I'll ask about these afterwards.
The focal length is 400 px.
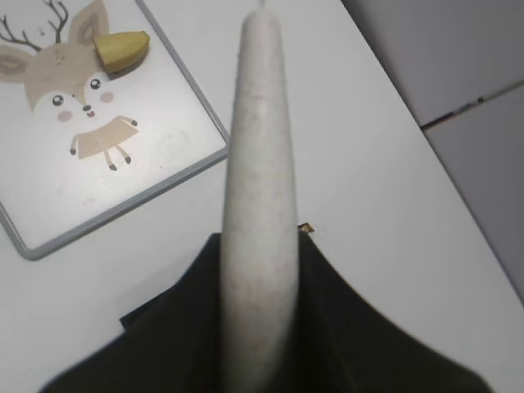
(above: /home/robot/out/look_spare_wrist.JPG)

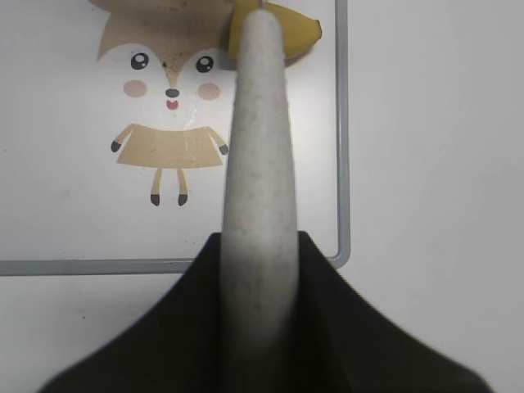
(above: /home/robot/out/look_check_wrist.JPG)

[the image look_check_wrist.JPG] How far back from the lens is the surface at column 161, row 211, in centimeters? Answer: ~23.7 centimeters
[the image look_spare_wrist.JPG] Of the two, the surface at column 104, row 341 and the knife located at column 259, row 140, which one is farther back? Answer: the surface at column 104, row 341
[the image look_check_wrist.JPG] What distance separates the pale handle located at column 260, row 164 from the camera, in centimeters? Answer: ~9.8 centimeters
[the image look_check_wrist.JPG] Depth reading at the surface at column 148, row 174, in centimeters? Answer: ~23.8 centimeters
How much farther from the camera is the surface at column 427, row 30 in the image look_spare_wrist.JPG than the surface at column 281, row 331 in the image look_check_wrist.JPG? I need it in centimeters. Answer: 34.4 centimeters
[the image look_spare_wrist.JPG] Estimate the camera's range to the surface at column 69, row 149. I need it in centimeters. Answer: ~38.3 centimeters
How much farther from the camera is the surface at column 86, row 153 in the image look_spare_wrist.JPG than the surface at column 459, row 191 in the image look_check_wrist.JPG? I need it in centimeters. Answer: 12.7 centimeters
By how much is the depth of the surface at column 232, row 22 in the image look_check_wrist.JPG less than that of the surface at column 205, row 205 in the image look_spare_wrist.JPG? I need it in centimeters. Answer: 18.0 centimeters
